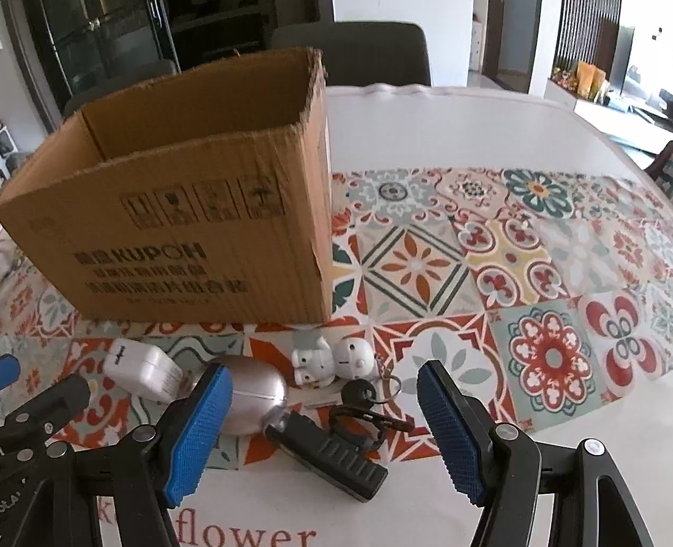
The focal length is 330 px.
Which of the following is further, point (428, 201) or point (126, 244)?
point (428, 201)

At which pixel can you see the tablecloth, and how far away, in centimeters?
[558,288], 24.3 centimeters

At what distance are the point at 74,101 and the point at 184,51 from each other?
2800 mm

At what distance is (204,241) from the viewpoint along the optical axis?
0.160 meters

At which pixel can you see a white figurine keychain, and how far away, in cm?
(335, 360), 19.6 cm

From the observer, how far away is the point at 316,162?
5.88 inches

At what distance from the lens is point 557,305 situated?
23.2 cm

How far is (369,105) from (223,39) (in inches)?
119.97

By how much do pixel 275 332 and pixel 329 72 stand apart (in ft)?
2.170

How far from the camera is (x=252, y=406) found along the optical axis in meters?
0.174

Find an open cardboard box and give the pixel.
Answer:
(181, 224)

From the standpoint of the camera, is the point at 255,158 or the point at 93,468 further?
the point at 255,158

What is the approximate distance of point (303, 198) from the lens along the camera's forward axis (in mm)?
142

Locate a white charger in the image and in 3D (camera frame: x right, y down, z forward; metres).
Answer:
(143, 368), at (-0.119, 0.058, 0.171)

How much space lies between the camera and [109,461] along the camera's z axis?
61 mm

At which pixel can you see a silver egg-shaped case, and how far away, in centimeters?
[255, 402], 17.5 centimeters

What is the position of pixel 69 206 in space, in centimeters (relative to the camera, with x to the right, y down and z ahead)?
(-14.6, -3.8, 13.3)

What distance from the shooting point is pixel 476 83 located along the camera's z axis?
2625 mm

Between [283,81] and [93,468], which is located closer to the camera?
[93,468]

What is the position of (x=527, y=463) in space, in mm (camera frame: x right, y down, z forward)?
(46, 45, 59)

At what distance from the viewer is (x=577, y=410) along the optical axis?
175 mm

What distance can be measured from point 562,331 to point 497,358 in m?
0.068
